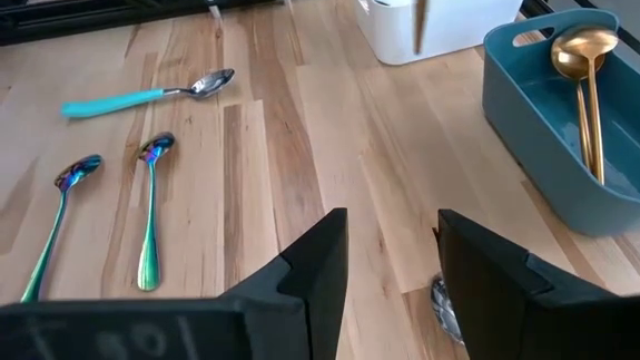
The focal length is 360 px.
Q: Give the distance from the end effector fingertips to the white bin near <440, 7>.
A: About 33.8 cm
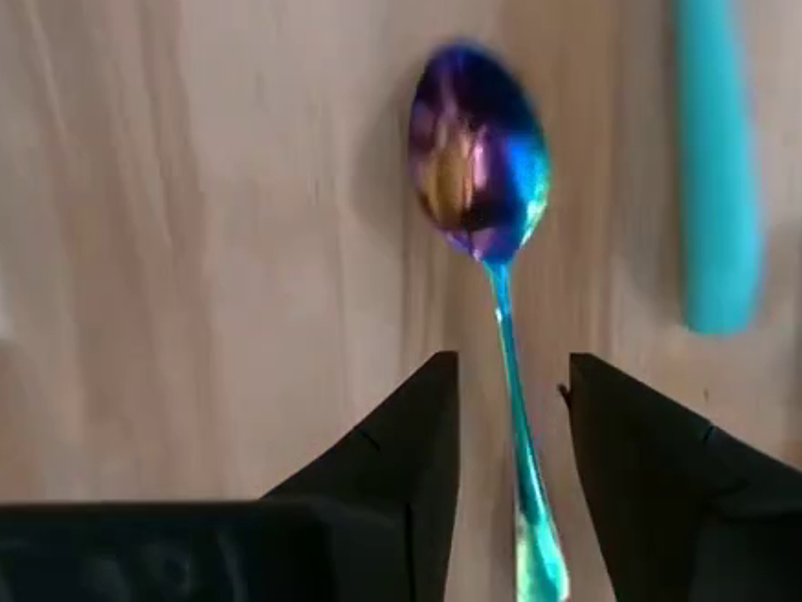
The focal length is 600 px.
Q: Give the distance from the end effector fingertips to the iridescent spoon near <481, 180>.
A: About 4.8 cm
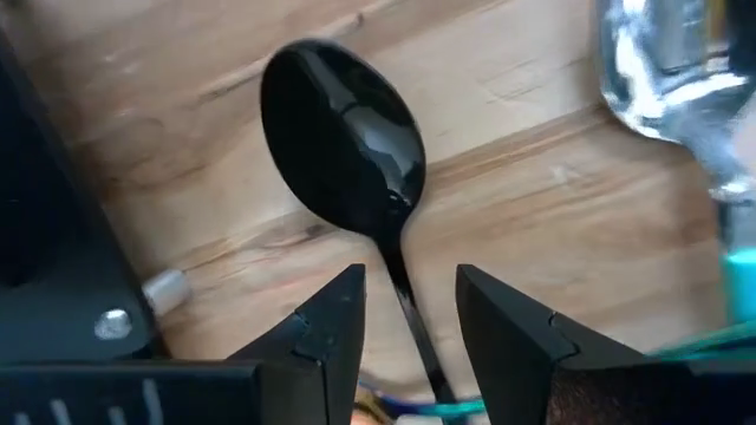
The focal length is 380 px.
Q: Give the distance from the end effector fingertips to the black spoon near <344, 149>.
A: About 4.3 cm
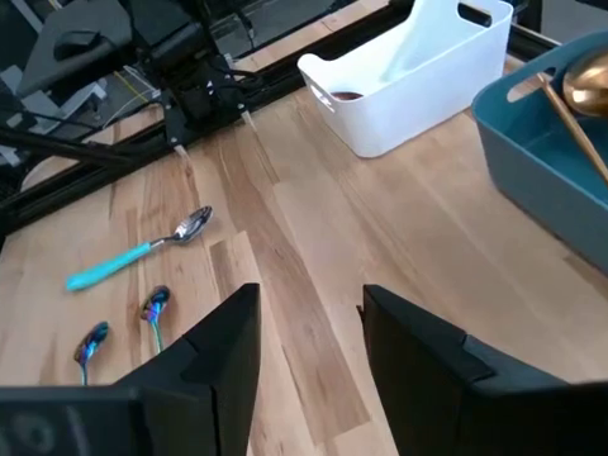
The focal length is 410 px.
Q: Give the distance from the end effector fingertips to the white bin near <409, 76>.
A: About 33.9 cm
